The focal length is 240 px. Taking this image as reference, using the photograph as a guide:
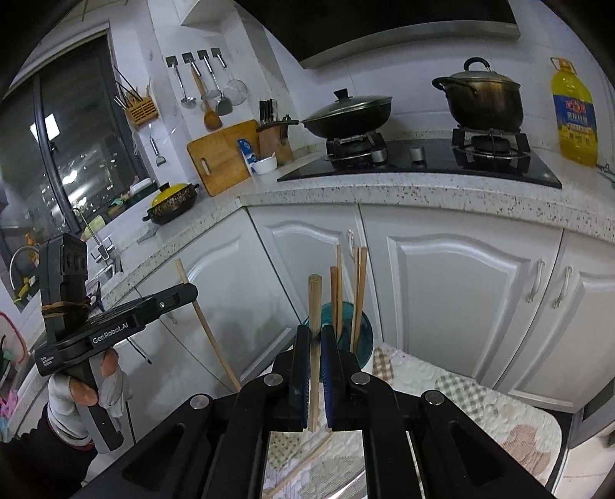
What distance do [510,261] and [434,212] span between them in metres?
0.185

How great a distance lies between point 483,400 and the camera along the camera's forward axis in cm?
26.2

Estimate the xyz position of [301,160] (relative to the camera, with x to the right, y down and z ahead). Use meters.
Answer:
(-0.035, -0.487, 0.949)

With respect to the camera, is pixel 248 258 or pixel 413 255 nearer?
pixel 413 255

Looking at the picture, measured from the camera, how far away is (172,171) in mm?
1001

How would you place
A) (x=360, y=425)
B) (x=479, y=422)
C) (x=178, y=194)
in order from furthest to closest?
(x=178, y=194)
(x=479, y=422)
(x=360, y=425)

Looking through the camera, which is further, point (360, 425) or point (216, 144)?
point (216, 144)

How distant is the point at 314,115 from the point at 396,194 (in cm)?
44.5

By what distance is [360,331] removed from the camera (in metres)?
0.342

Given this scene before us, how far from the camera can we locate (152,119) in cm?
81.8

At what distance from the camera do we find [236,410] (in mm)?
61

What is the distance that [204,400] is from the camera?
63 millimetres

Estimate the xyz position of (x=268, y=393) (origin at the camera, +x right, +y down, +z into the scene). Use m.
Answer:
(-0.014, 0.040, 0.071)

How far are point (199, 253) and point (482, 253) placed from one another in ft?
2.501

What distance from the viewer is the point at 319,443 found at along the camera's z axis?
1.011ft

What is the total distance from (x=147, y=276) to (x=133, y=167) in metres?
0.806

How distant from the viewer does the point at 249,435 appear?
5.2 cm

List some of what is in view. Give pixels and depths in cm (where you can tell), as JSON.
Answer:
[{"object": "thicker round-ended chopstick", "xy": [314, 299]}, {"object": "quilted cloth", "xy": [461, 384], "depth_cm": 30.4}]
